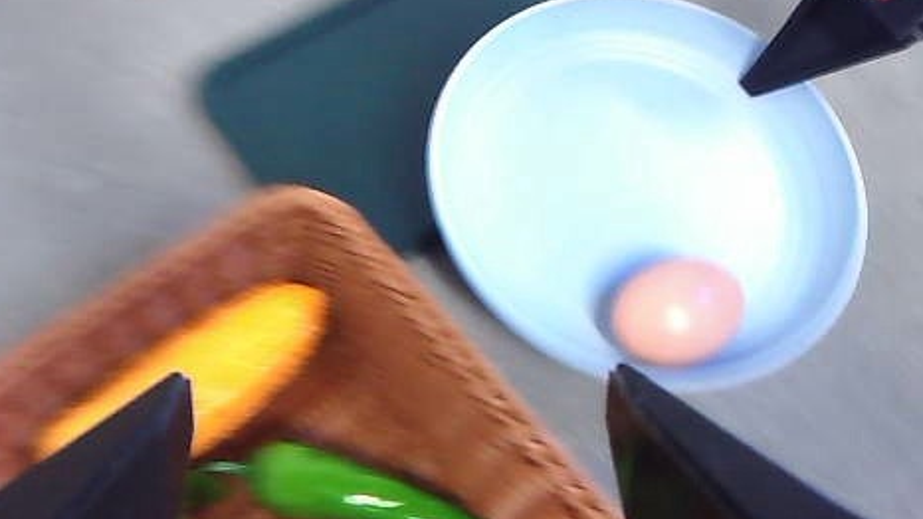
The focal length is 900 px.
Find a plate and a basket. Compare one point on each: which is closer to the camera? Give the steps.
Plate: at (601, 147), depth ≈ 49.3 cm
Basket: at (395, 393), depth ≈ 42.4 cm
Compare the depths: 42.4 < 49.3
Closer to the camera: basket
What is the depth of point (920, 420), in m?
0.446
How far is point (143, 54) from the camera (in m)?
0.550
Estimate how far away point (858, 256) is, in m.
0.437
